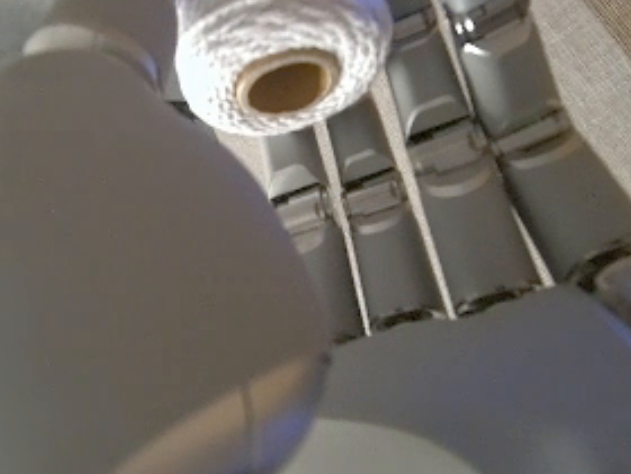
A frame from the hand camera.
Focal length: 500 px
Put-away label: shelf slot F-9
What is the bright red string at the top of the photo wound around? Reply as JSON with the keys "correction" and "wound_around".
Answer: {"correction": "The string is white, not bright red.", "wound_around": "a hollow brown tube"}
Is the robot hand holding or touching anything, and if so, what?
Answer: It seems to be touching or holding a roll of white string near its thumb and fingers, though the grip isn't fully visible.
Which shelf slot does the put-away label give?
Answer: The label gives shelf slot F-9.
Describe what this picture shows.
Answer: A close-up view of a grey robotic hand with jointed fingers, with a spool of white string at the top and a light woven surface behind it.
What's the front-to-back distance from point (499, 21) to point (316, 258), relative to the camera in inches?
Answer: 0.9 in
